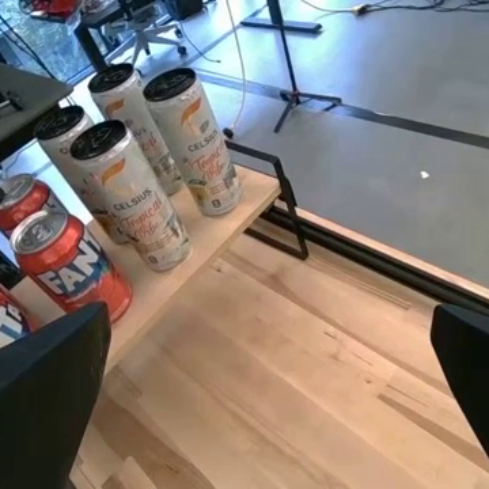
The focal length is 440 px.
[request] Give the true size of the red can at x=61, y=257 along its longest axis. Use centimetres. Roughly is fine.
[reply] 13
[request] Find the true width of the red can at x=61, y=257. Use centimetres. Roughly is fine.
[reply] 6
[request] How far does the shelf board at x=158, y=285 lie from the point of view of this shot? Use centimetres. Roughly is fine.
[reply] 46
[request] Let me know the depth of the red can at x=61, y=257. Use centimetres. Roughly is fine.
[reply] 37
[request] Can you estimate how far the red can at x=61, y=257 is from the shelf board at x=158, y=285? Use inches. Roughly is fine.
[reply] 5
